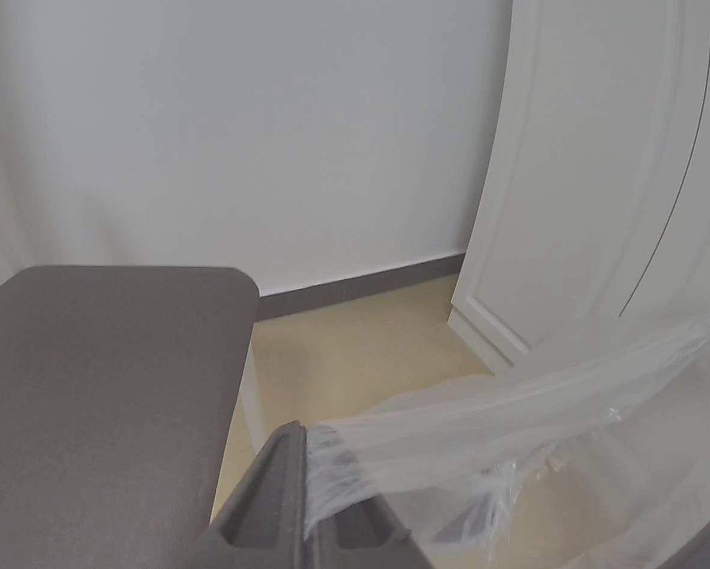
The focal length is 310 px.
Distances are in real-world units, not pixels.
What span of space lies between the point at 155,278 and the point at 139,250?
1.349 ft

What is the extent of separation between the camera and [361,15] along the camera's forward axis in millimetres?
539

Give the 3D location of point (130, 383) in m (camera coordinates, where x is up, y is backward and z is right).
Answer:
(-0.079, -0.192, -0.168)

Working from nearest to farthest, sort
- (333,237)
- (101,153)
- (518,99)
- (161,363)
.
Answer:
(161,363) < (101,153) < (518,99) < (333,237)

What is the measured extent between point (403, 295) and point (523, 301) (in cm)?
44.8

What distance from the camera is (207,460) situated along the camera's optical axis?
17.0 cm

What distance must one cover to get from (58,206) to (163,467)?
2.145ft

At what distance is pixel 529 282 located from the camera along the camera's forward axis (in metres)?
0.66

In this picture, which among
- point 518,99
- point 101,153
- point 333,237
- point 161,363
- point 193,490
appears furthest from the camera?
point 333,237

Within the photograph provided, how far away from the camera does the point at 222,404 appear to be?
0.678ft

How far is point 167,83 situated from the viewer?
1.480 ft

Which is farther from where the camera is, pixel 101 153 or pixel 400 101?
pixel 400 101

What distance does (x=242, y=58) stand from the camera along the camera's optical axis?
494 mm

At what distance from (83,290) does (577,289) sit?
2.606 feet

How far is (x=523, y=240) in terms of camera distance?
0.65 meters

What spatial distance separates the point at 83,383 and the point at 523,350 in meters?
0.80

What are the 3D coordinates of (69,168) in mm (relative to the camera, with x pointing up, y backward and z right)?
(234, -434, -569)

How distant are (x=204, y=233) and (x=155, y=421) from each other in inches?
22.80

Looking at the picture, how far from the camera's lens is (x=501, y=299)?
73.8 centimetres

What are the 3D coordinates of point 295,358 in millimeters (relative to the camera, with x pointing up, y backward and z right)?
(-195, -799, -155)

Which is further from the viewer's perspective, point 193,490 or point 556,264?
point 556,264

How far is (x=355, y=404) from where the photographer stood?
2.322 ft
